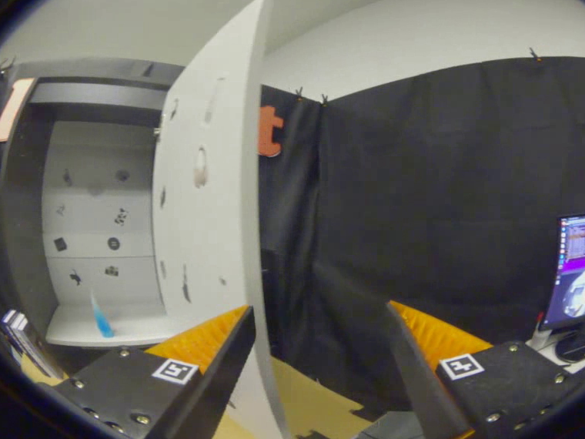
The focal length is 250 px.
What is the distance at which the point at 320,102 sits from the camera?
4.583 ft

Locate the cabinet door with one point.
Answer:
(212, 176)

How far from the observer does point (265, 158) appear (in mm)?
1158

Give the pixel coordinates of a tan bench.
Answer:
(308,400)

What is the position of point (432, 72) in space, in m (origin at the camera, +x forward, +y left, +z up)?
(0.772, -0.572, 0.720)

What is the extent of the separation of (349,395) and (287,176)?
1557 millimetres

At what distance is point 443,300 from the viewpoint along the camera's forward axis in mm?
787

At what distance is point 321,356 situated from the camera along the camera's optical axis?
1.334 metres

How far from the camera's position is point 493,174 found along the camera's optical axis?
63.7 cm

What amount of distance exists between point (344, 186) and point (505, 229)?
2.413 feet

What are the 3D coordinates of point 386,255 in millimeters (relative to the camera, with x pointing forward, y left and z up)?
(987, -387, -174)

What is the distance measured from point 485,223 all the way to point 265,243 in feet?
3.096

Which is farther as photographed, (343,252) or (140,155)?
(343,252)

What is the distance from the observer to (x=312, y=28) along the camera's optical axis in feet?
5.170

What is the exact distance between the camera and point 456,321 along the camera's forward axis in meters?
0.740

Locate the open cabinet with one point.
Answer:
(92,223)

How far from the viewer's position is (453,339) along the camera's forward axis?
3.44 inches

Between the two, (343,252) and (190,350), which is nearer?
(190,350)

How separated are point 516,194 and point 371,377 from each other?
1.230 m

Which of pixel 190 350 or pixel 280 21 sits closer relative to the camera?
pixel 190 350
